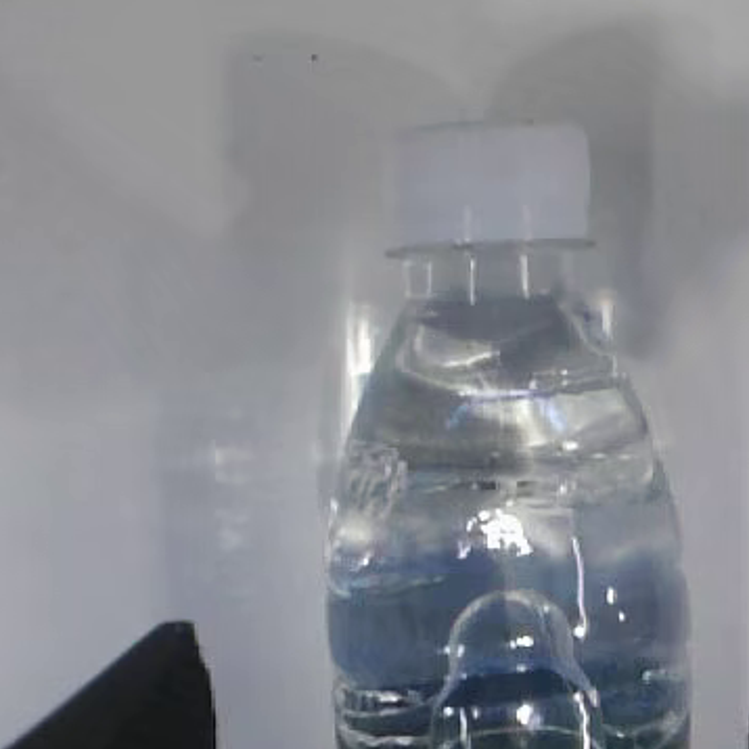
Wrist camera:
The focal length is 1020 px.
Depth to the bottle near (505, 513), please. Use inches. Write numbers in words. six inches
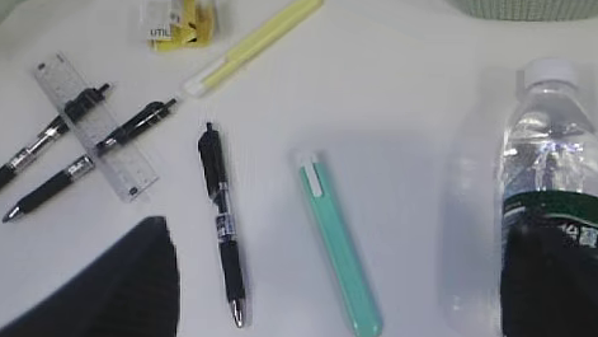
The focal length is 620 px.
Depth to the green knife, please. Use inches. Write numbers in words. fifteen inches
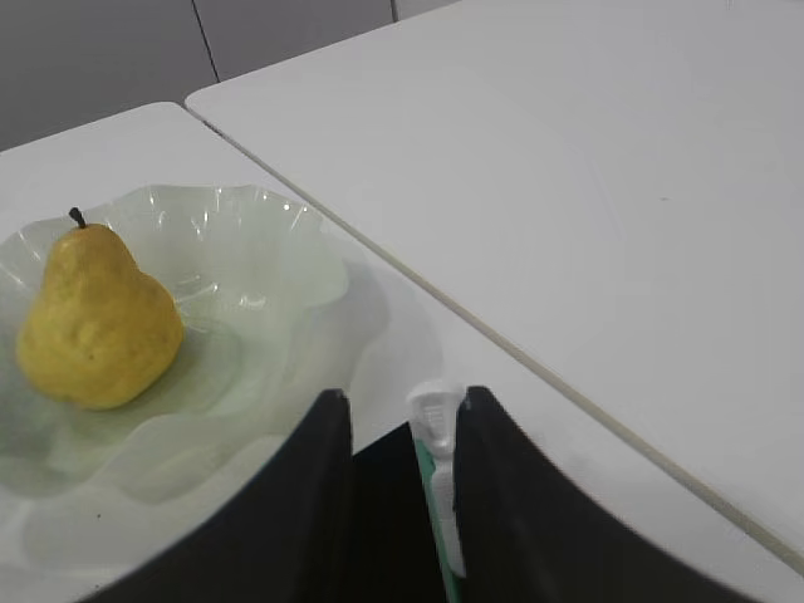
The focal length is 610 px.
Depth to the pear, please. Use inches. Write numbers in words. eleven inches
